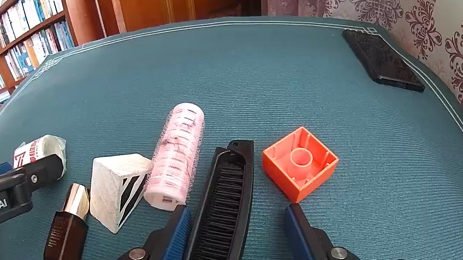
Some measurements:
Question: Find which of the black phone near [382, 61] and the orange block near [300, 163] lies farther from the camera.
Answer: The black phone is farther.

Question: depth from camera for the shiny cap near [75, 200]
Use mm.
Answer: 118 millimetres.

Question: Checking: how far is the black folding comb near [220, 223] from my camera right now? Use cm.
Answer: The depth is 11.0 centimetres.

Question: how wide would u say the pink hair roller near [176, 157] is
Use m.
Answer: I'd put it at 0.027 metres.

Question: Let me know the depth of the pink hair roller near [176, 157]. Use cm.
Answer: Maybe 12.5 centimetres.

